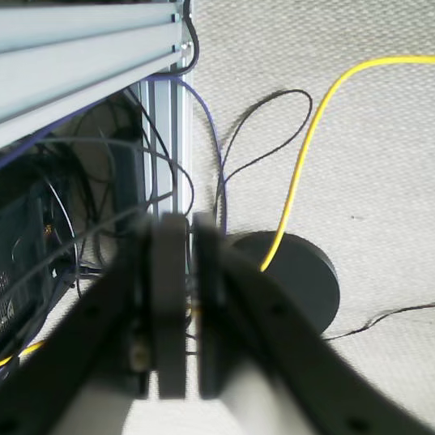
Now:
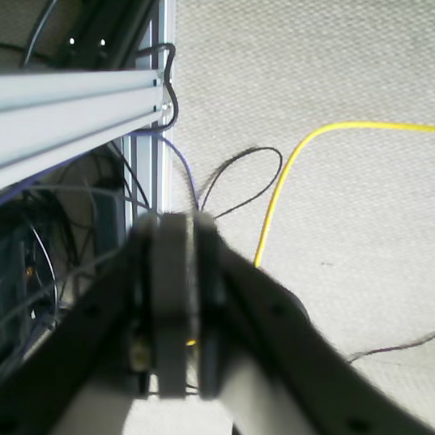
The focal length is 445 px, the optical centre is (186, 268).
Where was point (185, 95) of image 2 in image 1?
[206, 33]
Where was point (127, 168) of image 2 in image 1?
[145, 117]
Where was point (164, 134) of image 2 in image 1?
[184, 78]
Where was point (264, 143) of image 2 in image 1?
[292, 85]
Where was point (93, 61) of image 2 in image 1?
out of view
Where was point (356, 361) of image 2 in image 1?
[383, 322]
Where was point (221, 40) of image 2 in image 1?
out of view
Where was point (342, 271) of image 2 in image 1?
[373, 225]
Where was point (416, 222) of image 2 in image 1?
out of view
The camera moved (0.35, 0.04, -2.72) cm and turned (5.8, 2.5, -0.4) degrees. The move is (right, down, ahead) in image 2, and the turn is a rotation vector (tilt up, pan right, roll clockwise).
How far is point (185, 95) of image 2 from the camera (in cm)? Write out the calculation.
Same point in image 1: (206, 33)
Lens distortion: small
With the camera's turn undone = (206, 33) rotated by (-5.8, -2.5, 0.4) degrees = (187, 88)
Shift in y = 88 - 95 = -7 px, too small to triangulate
Depth ~ 63.3 cm
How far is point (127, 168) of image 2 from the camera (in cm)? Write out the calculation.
Same point in image 1: (145, 117)
Lens distortion: small
With the camera's turn undone = (145, 117) rotated by (-5.8, -2.5, 0.4) degrees = (128, 165)
Shift in y = 165 - 168 = -3 px, too small to triangulate
Depth ~ 65.9 cm
